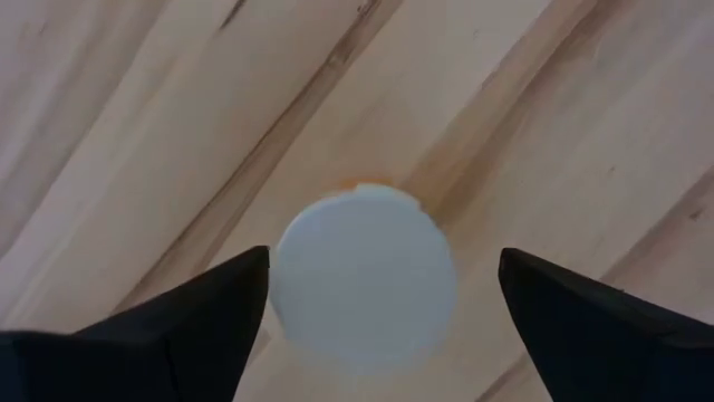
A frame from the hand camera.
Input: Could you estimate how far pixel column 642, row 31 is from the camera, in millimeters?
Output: 134 mm
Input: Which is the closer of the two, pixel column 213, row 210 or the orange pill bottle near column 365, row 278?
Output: the orange pill bottle near column 365, row 278
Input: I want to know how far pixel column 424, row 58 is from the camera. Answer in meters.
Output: 0.138 m
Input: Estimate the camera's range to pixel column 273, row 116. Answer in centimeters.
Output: 14.3 cm
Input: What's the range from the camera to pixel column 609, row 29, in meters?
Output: 0.134 m
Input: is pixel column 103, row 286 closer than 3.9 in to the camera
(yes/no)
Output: no
